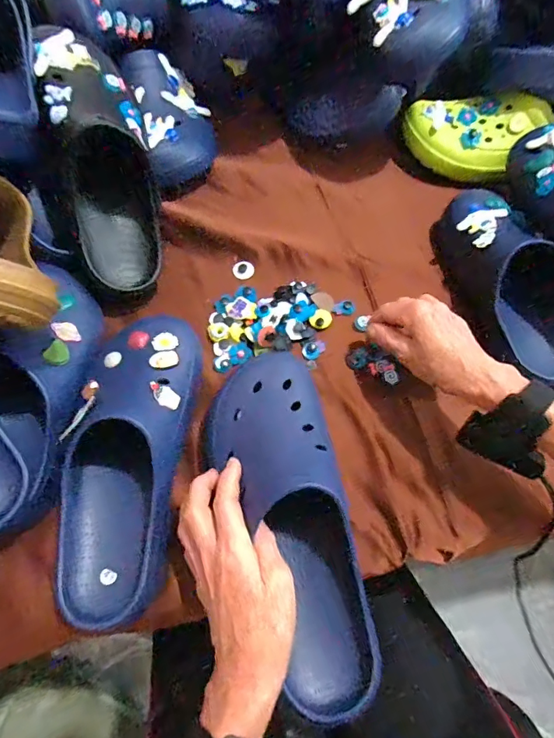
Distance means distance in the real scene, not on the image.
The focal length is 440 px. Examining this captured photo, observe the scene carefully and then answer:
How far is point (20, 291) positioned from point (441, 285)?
440mm

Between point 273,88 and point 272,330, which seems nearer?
point 272,330

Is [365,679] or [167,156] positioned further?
[167,156]

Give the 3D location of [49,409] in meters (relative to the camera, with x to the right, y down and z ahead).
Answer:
(-0.202, 0.036, 0.395)

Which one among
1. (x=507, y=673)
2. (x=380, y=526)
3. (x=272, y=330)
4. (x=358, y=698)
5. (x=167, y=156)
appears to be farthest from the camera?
(x=507, y=673)

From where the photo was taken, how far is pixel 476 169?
562mm

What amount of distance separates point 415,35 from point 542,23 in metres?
0.206

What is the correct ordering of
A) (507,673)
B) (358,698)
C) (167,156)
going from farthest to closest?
(507,673) → (167,156) → (358,698)

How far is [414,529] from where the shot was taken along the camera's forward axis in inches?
15.89

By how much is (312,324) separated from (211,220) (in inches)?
7.60

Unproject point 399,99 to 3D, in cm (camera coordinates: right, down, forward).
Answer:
(15.5, -34.2, 56.3)

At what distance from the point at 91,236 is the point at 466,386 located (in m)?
0.406

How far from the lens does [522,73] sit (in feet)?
1.840

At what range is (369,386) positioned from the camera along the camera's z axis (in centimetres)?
47.5

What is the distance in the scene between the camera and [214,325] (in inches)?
19.54

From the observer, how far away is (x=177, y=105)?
1.886 feet

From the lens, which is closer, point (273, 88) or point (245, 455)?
point (245, 455)

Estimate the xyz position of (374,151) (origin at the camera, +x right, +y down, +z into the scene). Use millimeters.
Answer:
(134, -300, 612)

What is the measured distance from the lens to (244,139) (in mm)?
645

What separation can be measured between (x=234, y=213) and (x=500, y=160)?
1.107 feet

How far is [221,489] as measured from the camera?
0.352 m

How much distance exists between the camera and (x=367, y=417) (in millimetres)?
458

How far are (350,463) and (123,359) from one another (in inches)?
9.44
